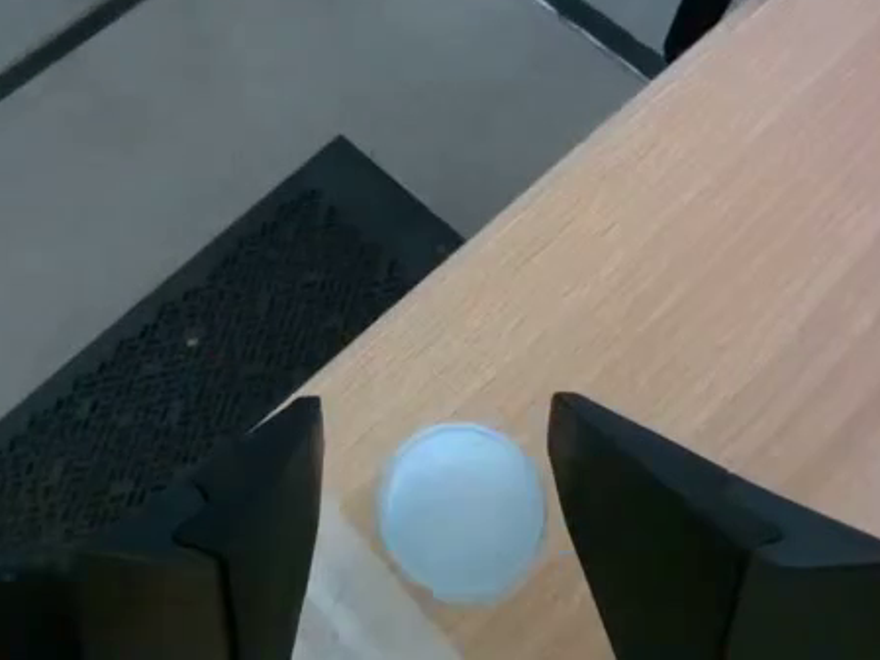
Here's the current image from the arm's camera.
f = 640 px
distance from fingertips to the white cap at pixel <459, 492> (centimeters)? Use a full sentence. Right now, the white cap at pixel <459, 492> is 1.5 cm from the gripper tips.
